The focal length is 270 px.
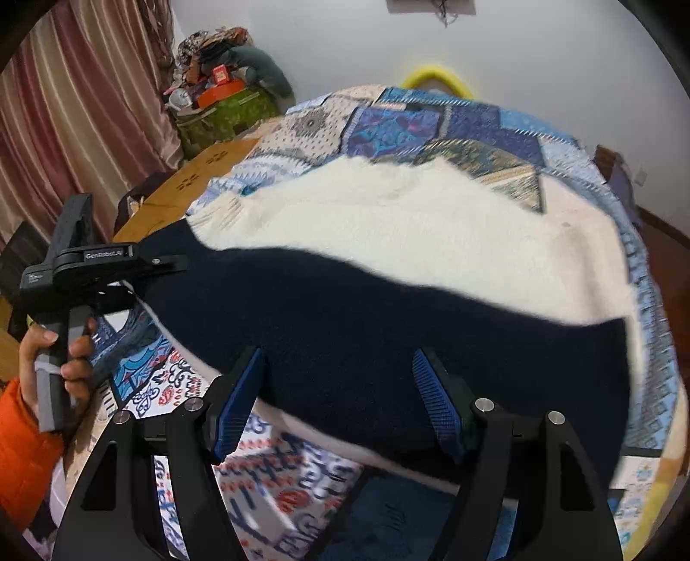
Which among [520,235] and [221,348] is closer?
[221,348]

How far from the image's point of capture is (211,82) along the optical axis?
1085 mm

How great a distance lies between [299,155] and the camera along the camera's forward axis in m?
0.52

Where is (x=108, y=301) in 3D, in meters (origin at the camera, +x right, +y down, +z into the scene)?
(-0.241, 0.015, 0.205)

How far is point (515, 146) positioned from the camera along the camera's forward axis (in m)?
0.35

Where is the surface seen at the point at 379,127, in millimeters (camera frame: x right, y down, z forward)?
(88, -326, 471)

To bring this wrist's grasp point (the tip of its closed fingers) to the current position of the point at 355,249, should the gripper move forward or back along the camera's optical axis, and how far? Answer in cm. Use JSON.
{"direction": "forward", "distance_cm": 4.9}

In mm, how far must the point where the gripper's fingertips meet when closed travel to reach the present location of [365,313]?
27

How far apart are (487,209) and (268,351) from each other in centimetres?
18.6

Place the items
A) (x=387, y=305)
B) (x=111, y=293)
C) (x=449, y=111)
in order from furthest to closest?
(x=449, y=111), (x=111, y=293), (x=387, y=305)

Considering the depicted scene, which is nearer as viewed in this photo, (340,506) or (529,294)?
(340,506)

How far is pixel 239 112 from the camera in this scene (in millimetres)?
1203

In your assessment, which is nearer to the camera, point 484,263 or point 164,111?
point 484,263

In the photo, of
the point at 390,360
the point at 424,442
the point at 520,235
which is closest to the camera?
the point at 424,442

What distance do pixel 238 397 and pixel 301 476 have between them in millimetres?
68

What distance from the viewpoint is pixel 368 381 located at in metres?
0.11

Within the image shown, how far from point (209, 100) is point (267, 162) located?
43.43 inches

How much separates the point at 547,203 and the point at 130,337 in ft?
1.49

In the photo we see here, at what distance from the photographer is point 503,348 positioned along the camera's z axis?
10.9 cm

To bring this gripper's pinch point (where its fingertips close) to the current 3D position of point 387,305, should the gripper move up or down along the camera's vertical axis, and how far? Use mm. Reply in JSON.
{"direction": "up", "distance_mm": 27}

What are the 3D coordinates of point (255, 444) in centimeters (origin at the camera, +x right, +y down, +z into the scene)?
(-4.3, 8.5, 12.1)

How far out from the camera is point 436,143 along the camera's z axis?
35.2 cm

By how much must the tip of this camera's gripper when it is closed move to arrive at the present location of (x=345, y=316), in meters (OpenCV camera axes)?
(0.003, -0.022, 0.003)

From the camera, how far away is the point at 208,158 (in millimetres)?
736

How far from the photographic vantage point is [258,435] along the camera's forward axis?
0.412ft

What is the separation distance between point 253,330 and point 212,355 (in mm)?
26

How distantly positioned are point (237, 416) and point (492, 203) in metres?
0.22
